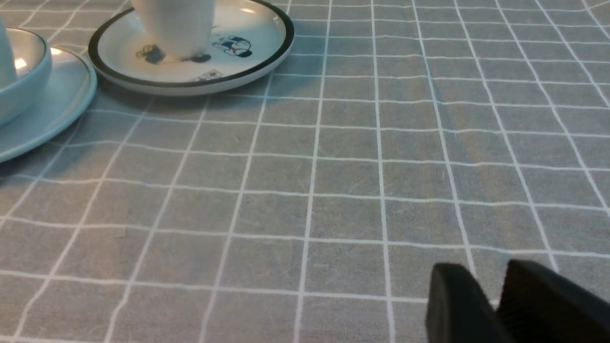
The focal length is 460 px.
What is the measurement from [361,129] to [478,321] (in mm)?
283

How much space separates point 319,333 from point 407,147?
0.534ft

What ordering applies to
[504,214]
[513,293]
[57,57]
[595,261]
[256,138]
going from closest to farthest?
[513,293] → [595,261] → [504,214] → [256,138] → [57,57]

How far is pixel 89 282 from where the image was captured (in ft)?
0.864

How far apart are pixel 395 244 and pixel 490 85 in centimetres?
20.5

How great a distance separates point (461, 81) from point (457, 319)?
358mm

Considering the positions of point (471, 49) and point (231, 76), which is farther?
point (471, 49)

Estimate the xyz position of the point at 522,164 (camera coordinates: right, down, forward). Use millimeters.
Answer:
(154, -5, 327)

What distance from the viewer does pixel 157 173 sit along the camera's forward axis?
12.96 inches

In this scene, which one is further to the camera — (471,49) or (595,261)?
(471,49)

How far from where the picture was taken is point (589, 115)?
36.7cm

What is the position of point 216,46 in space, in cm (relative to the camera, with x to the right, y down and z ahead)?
(-8.6, -12.2, 45.5)

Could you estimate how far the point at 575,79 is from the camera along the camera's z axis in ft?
1.333

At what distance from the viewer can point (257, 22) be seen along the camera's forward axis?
1.581ft

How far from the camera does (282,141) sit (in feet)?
1.160

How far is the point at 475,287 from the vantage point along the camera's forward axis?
96 millimetres

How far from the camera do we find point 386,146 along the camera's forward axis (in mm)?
346

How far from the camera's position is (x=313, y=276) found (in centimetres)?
26.2

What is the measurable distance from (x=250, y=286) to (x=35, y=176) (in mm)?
183

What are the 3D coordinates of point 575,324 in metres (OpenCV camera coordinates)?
(0.050, 0.028, 0.084)

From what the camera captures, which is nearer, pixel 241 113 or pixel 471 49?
pixel 241 113

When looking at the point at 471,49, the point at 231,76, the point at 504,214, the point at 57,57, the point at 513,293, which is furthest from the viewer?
the point at 471,49

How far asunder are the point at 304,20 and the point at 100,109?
237 mm
